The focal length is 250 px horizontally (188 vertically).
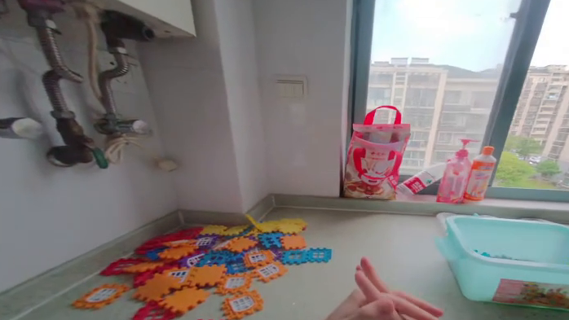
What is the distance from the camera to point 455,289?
1.128 ft

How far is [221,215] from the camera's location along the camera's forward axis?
0.69 meters

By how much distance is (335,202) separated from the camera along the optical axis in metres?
0.75

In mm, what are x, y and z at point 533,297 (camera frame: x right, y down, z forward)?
(375, 278, 275)

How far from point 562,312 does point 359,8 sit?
37.87 inches

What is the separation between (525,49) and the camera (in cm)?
56.8

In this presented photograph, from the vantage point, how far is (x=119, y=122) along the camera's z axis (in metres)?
0.54

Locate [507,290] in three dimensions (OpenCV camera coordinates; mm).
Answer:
(333, 261, 285)

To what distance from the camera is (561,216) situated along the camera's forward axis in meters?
0.53

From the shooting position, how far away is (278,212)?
73.2 centimetres

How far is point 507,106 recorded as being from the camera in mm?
612

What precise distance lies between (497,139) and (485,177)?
0.17 meters

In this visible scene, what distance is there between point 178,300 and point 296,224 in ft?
0.98

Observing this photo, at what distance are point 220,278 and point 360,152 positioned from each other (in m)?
0.44

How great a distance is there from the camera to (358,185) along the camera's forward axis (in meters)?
0.70

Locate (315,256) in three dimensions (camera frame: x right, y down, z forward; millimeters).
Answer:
(63, 265, 499)

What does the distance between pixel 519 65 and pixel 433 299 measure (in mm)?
796

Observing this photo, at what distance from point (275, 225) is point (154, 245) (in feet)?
0.82
